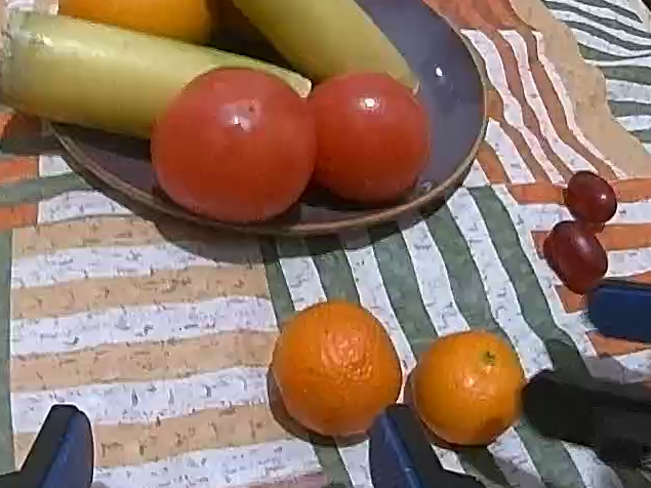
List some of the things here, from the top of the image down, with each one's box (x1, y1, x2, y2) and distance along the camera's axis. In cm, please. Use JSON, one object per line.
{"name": "red tomato", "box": [151, 68, 316, 223], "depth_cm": 17.4}
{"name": "red tomato", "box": [308, 72, 430, 204], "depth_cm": 19.8}
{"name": "red tomato", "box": [564, 170, 617, 230], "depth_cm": 23.0}
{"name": "orange fruit", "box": [271, 300, 402, 437], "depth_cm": 15.8}
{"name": "orange fruit", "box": [410, 330, 525, 446], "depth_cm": 16.5}

